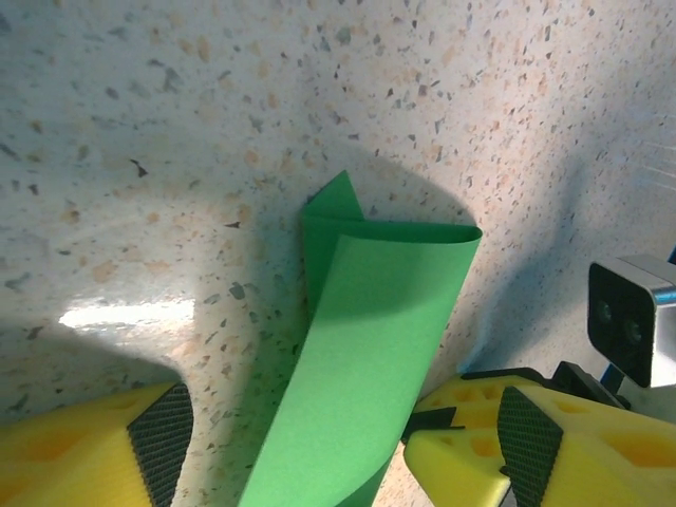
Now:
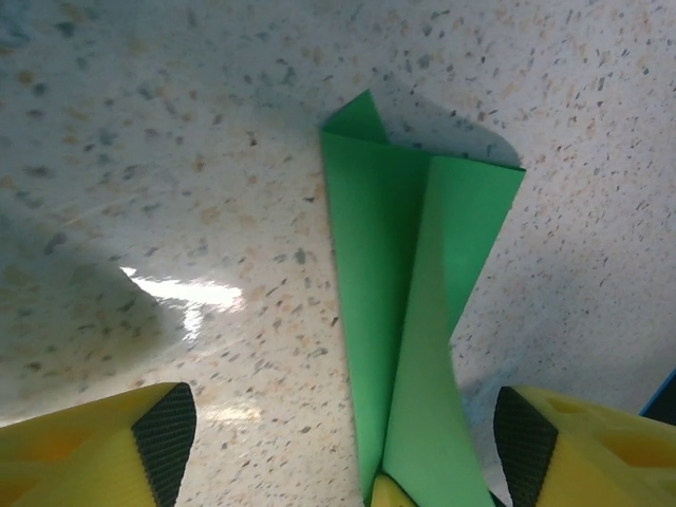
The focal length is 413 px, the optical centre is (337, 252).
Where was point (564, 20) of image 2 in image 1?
out of view
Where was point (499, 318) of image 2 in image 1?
[473, 300]
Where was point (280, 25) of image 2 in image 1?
[146, 18]
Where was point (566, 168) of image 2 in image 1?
[522, 133]
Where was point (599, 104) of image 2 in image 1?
[547, 59]
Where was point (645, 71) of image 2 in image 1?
[590, 16]
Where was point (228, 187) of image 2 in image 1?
[125, 233]
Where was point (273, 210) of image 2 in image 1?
[191, 247]
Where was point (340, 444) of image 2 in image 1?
hidden
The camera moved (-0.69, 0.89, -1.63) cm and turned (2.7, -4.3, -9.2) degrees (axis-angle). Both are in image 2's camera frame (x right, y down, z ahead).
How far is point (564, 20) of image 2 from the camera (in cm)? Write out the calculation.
Same point in image 1: out of view, so can't triangulate
Depth by eye ~ 12.0 cm
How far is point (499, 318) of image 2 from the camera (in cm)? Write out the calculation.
Same point in image 1: (473, 300)
Lens distortion: small
Without the rotation = (473, 300) rotated by (-2.7, 4.3, 9.2) degrees = (498, 346)
Disparity in y = 346 - 318 = 28 px
Pixels from centre = 346 - 252 = 94 px
Depth = (focal length * move down - pixels from centre * move ahead) / disparity = (413 * 0.89 - 94 * (-1.63)) / 28 = (367.57 - (-153.22)) / 28 = 520.79 / 28 = 18.6 cm
